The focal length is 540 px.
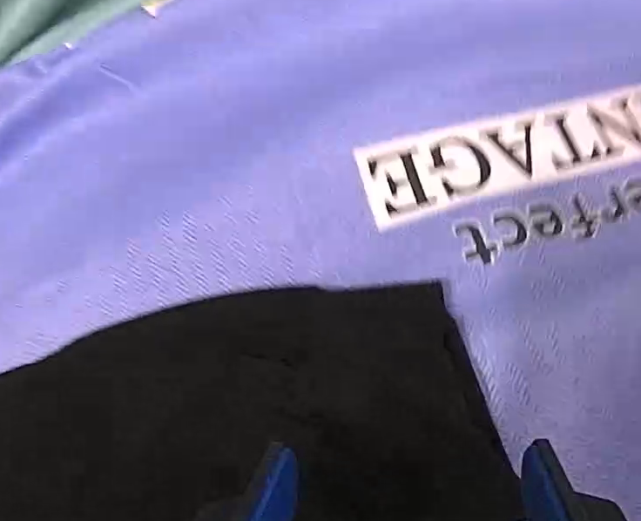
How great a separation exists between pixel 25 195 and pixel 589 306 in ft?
0.886

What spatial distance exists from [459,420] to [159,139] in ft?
0.598

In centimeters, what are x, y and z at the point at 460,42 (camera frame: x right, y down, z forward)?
(6.2, -10.4, 23.3)

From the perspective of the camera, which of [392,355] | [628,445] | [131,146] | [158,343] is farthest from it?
[131,146]

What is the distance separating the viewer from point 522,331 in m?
0.168

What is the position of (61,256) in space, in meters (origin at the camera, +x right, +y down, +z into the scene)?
(-0.122, -0.005, 0.231)

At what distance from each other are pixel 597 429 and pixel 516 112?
135 millimetres

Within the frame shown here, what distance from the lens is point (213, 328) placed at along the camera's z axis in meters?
0.192

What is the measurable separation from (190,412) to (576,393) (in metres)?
0.130

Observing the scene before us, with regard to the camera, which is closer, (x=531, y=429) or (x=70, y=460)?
(x=531, y=429)

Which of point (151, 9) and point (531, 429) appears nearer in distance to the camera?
point (531, 429)

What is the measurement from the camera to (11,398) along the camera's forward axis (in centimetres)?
20.1

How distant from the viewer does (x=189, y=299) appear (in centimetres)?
20.5

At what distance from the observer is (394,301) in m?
0.184

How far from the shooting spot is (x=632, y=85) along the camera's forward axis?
0.208m

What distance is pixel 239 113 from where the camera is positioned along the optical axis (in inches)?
9.41

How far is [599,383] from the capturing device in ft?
0.499

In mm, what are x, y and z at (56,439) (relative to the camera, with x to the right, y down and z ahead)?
(-108, 66, 186)

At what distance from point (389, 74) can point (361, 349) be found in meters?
0.128

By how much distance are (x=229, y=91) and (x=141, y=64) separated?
0.196ft

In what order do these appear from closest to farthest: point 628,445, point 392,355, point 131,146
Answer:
point 628,445 → point 392,355 → point 131,146

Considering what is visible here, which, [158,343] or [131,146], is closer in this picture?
[158,343]

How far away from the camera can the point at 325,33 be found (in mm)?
245
